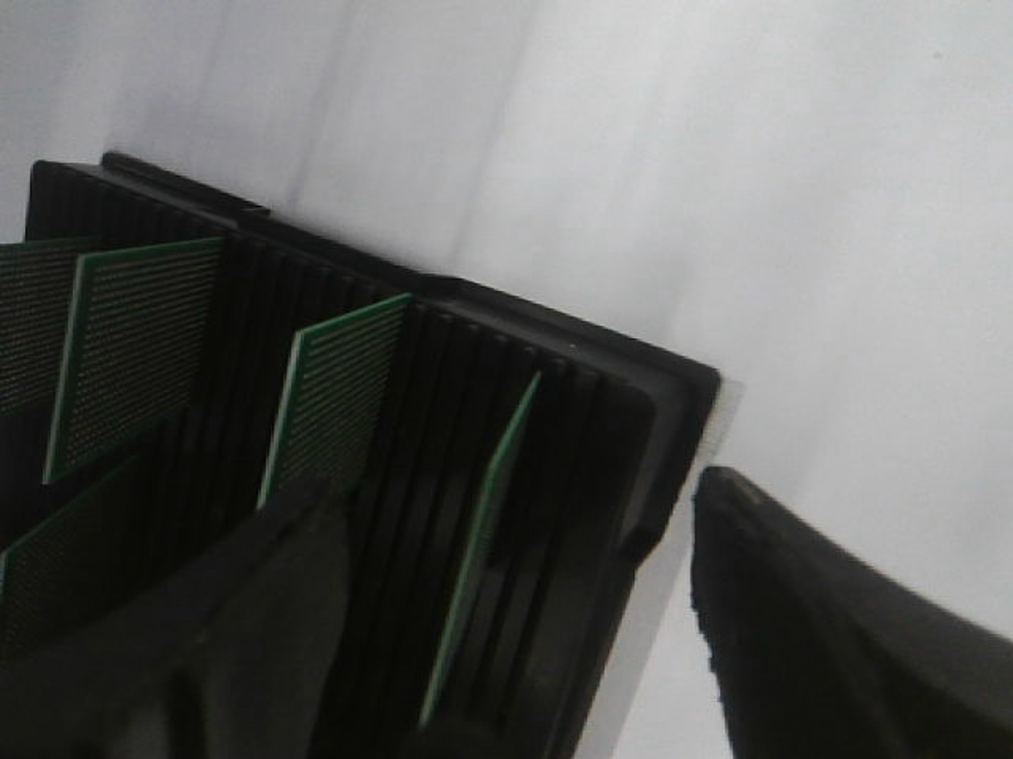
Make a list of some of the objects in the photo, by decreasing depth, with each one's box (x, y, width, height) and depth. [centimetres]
green circuit board: [0, 237, 100, 179], 25.9 cm
green circuit board: [0, 460, 139, 198], 24.7 cm
green circuit board: [44, 239, 178, 243], 22.3 cm
black slotted rack: [25, 153, 695, 604], 20.2 cm
green circuit board: [258, 294, 154, 214], 18.8 cm
green circuit board: [418, 375, 122, 354], 16.0 cm

